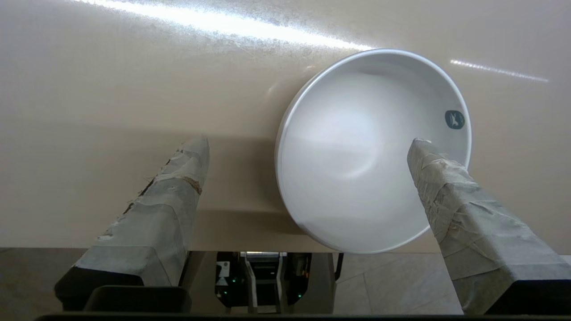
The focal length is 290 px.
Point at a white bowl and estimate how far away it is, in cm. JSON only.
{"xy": [377, 101], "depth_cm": 19.4}
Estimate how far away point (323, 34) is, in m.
0.202
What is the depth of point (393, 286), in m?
1.488
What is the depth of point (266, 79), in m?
0.202
